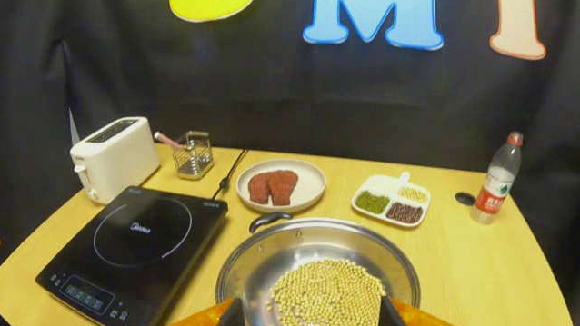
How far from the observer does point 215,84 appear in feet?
2.647

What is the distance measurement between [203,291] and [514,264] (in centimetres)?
56.2

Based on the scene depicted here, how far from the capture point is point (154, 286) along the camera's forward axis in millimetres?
357

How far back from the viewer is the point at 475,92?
25.42 inches

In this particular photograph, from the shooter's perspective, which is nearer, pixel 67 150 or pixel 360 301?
pixel 360 301

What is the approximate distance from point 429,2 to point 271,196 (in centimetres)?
67.3

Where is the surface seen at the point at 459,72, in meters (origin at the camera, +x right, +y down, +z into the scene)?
(0.434, -0.279, 0.636)

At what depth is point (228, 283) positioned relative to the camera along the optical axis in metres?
0.367

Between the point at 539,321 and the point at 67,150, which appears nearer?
the point at 539,321

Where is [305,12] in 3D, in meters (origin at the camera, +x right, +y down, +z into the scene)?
(0.032, -0.439, 0.654)

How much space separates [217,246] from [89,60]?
857mm

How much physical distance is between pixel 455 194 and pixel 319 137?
411 millimetres

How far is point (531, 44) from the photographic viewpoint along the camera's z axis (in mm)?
525

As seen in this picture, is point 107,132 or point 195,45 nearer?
point 107,132

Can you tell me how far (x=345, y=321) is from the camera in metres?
0.352

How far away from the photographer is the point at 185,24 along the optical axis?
72.3 cm

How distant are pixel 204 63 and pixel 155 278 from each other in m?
0.662

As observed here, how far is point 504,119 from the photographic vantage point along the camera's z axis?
2.132ft

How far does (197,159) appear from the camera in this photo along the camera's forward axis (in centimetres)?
75.3

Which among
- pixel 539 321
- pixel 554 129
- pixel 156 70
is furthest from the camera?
pixel 156 70

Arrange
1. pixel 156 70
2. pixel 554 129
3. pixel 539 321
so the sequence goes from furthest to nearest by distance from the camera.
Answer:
pixel 156 70 → pixel 554 129 → pixel 539 321

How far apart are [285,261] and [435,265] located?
263 millimetres

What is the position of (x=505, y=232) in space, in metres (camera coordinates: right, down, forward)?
(0.453, 0.159, 0.478)
